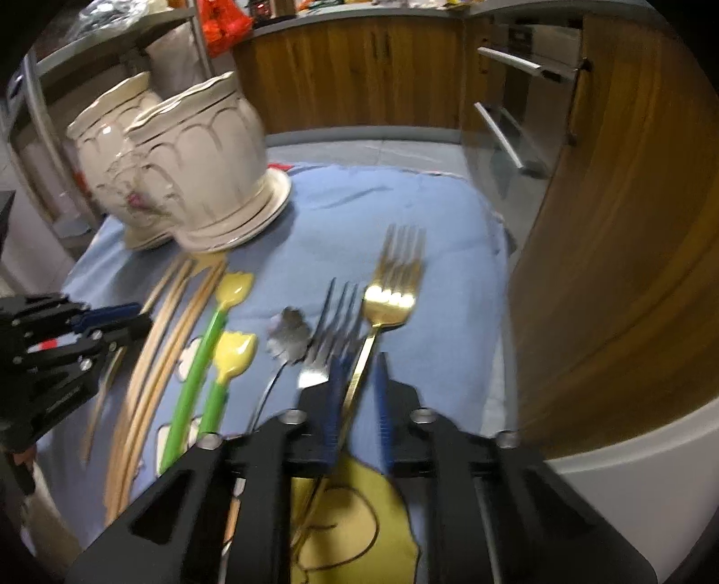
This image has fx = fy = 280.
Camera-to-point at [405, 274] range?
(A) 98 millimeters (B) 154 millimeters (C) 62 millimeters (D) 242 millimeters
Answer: B
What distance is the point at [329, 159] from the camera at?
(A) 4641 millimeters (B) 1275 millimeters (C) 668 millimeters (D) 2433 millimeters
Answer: B
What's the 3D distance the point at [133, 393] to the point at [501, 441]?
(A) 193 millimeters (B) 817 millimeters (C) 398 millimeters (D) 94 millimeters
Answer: A
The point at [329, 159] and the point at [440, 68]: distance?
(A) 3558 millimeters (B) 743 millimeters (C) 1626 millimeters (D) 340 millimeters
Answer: B
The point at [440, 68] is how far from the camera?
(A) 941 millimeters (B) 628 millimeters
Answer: A
